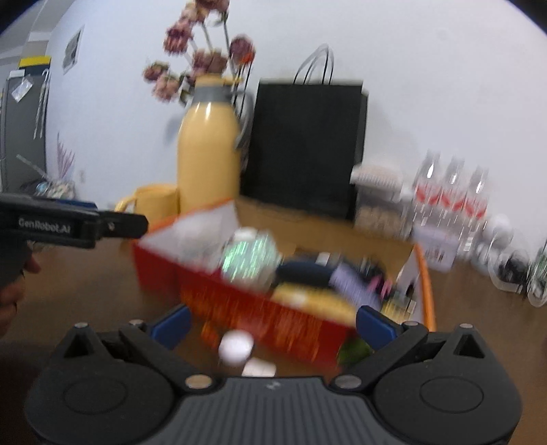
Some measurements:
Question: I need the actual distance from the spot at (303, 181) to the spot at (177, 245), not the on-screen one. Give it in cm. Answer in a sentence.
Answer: The distance is about 33.0 cm.

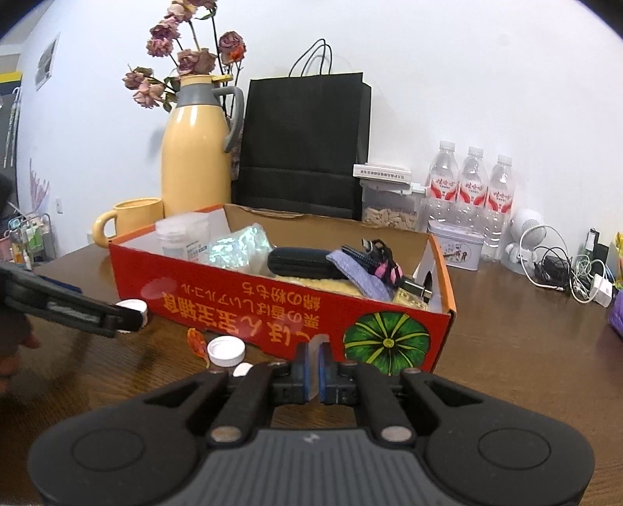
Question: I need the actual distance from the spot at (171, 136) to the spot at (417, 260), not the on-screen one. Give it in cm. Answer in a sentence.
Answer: The distance is about 45.8 cm.

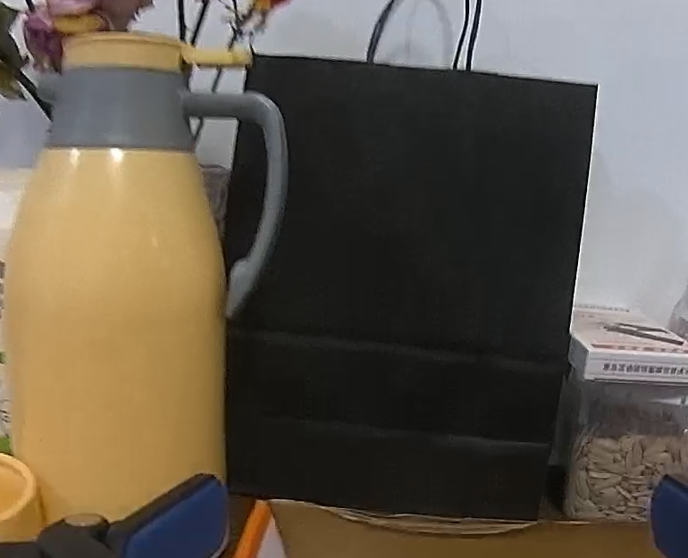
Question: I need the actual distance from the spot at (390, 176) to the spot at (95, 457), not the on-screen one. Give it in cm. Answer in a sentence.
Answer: The distance is about 26.6 cm.

